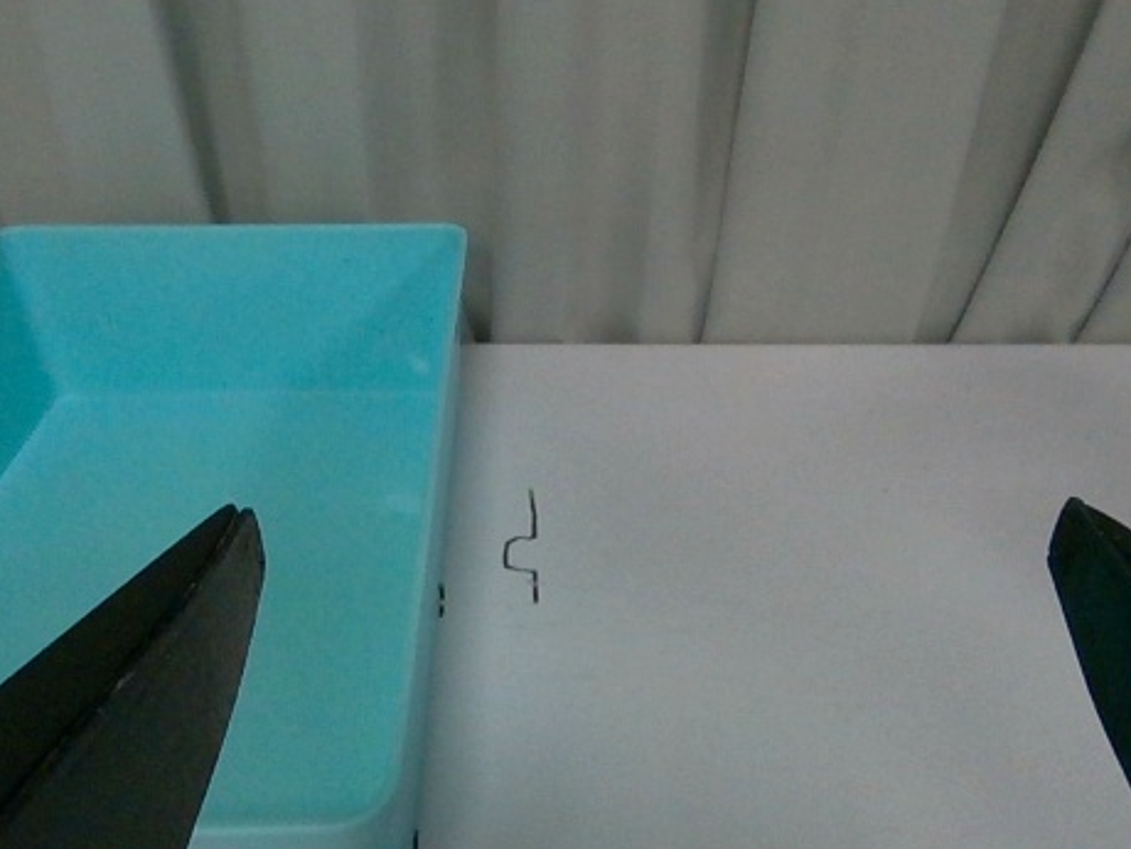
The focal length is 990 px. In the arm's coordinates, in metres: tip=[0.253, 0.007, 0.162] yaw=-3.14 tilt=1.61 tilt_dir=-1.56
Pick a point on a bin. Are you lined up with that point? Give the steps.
Bin: at (210, 237)
Where the gripper would land if lowered vertically: below the picture
Offset right in the picture ≈ -0.182 m
Offset up in the picture ≈ 0.380 m
Picture right, in the arm's axes = (cos(yaw), sin(yaw)) = (cos(-3.14), sin(-3.14)) = (-1.000, -0.002)
Picture up, in the arm's axes = (-sin(yaw), cos(yaw)) = (0.002, -1.000)
Move = offset right × picture right + offset up × picture up = -0.182 × (-1.000, -0.002) + 0.380 × (0.002, -1.000) = (0.183, -0.380) m
New position = tip + move = (0.253, 0.007) + (0.183, -0.380) = (0.436, -0.373) m
Distance to move = √(0.183² + (-0.380)²) = 0.422 m
Lined up (within 0.02 m)? 0.422 ≥ 0.02, so no
